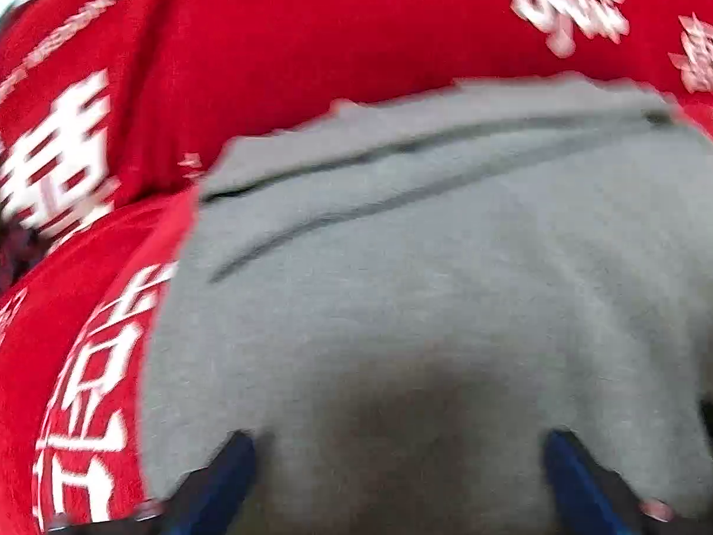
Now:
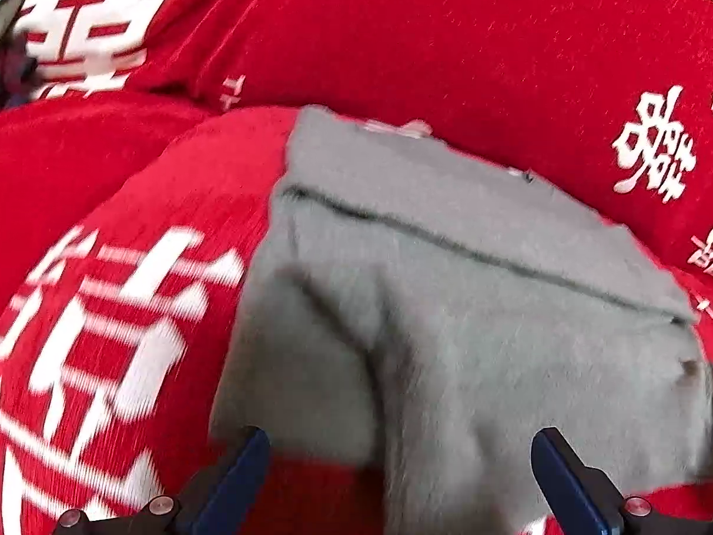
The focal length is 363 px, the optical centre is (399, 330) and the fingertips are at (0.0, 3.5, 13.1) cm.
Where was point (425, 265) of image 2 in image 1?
[312, 192]
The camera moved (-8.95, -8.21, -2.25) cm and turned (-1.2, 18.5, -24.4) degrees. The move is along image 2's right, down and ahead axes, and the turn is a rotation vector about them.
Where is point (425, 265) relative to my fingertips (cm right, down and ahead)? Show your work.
Match in image 1: (312, 192)
Lens distortion: small
Without the rotation = (312, 192) rotated by (1.2, -18.5, 24.4) degrees = (255, 114)
Disparity in x = 255 - 425 = -170 px
Pixels from centre = 255 - 399 = -144 px
Depth = (focal length * move right - pixels from centre * move ahead) / disparity = (363 * (-8.95) - (-144) * (-2.25)) / (-170) = (-3248.85 - 324) / (-170) = -3572.85 / (-170) = 21.0 cm
Right of the camera = (x - centre x) * depth / focal length = (425 - 399) * 21.0 / 363 = 1.5 cm
Down from the camera = (y - centre y) * depth / focal length = (265 - 330) * 21.0 / 363 = -3.8 cm
From the fingertips = (right, down, depth) - fingertips = (1.5, -3.8, 21.0) - (0.0, 3.5, 13.1) = (1.5, -7.3, 7.9) cm
Between the fingers? no
